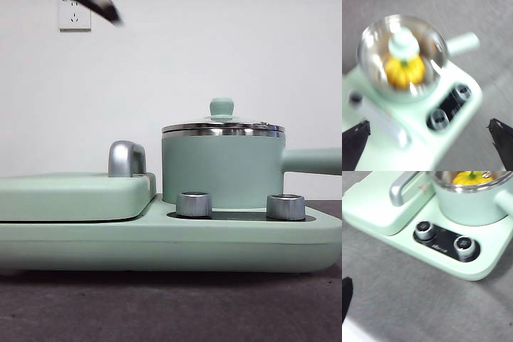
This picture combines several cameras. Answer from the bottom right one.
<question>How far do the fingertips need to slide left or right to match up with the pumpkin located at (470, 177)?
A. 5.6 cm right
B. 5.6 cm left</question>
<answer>A</answer>
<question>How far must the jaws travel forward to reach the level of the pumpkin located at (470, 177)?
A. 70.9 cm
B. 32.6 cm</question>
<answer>B</answer>
